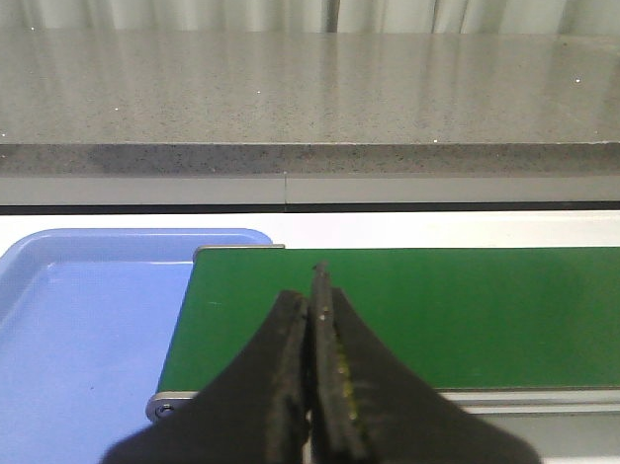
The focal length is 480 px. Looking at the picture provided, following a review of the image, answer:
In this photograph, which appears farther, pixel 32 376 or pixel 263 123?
pixel 263 123

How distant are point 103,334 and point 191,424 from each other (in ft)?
1.334

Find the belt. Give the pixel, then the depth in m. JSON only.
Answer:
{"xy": [436, 301], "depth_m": 0.372}

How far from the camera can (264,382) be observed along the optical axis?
7.6 centimetres

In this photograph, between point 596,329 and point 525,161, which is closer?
point 596,329

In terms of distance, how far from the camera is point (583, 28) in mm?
1099

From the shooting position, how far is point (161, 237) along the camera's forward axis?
1.648 feet

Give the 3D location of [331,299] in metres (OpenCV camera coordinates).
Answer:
(0.005, 0.015, 0.106)

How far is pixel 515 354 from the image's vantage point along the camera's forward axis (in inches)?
12.91

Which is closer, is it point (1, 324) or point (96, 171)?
point (1, 324)

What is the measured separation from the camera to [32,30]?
1.016 meters

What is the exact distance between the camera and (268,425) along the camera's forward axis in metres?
0.065

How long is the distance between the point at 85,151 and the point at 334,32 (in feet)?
2.287

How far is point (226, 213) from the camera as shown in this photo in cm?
59.9

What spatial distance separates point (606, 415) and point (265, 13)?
0.976 metres

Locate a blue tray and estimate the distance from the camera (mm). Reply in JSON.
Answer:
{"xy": [81, 320], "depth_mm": 445}

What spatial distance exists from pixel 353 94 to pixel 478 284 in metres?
0.400

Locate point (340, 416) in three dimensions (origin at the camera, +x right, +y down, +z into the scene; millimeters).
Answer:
(4, 26, 70)

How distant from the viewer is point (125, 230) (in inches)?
20.01
